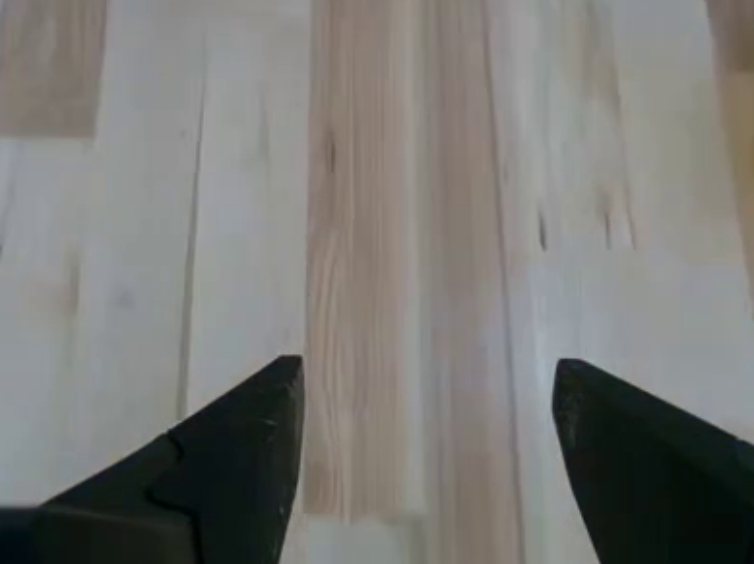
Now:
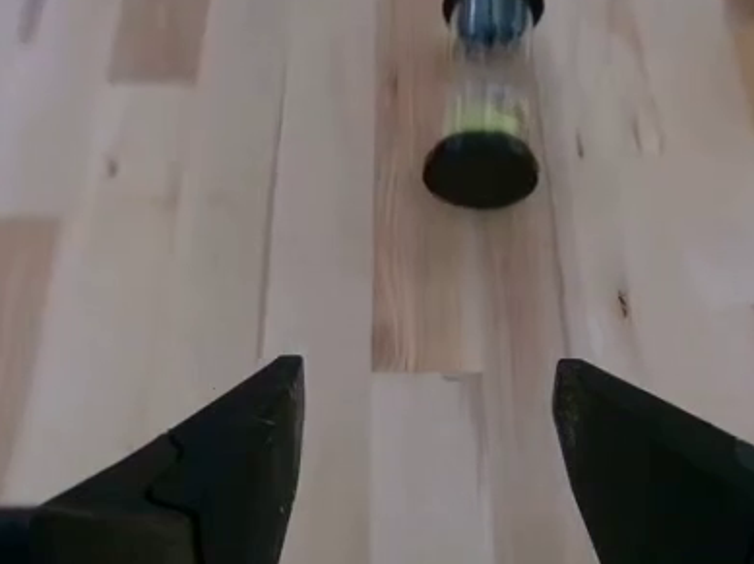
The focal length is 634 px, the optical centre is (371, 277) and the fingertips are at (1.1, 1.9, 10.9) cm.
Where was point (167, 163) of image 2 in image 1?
[65, 247]
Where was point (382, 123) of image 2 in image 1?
[316, 207]
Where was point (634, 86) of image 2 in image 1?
[608, 156]
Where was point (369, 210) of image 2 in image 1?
[300, 322]
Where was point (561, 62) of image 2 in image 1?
[526, 124]
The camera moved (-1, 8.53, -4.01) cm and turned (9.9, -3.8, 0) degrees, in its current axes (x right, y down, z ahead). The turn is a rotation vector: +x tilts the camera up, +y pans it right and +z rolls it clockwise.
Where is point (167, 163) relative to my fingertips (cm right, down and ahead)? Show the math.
Same point in image 1: (65, 247)
Lens distortion: small
Corrected for the turn = (65, 247) rotated by (-9.9, 3.8, 0) degrees = (114, 356)
Parallax in y = 356 - 163 = 193 px
Pixels from centre = 356 - 277 = 79 px
Depth = (focal length * move down - pixels from centre * move ahead) / parallax = (634 * 8.53 - 79 * (-4.01)) / 193 = (5408.02 - (-316.79)) / 193 = 5724.81 / 193 = 29.7 cm
Right of the camera = (x - centre x) * depth / focal length = (167 - 371) * 29.7 / 634 = -9.6 cm
Down from the camera = (y - centre y) * depth / focal length = (163 - 277) * 29.7 / 634 = -5.3 cm
From the fingertips = (right, down, depth) - fingertips = (-9.6, -5.3, 29.7) - (1.1, 1.9, 10.9) = (-10.7, -7.2, 18.8) cm
Would the fingertips close on that exact spot? no
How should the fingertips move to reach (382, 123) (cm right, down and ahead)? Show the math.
Same point in image 1: (316, 207)
Lens distortion: small
Corrected for the turn = (316, 207) rotated by (-9.9, 3.8, 0) degrees = (358, 317)
Parallax in y = 317 - 123 = 194 px
Pixels from centre = 317 - 277 = 40 px
Depth = (focal length * move down - pixels from centre * move ahead) / parallax = (634 * 8.53 - 40 * (-4.01)) / 194 = (5408.02 - (-160.4)) / 194 = 5568.42 / 194 = 28.7 cm
Right of the camera = (x - centre x) * depth / focal length = (382 - 371) * 28.7 / 634 = 0.5 cm
Down from the camera = (y - centre y) * depth / focal length = (123 - 277) * 28.7 / 634 = -7.0 cm
From the fingertips = (right, down, depth) - fingertips = (0.5, -7.0, 28.7) - (1.1, 1.9, 10.9) = (-0.6, -8.9, 17.8) cm
Would the fingertips close on that exact spot? no
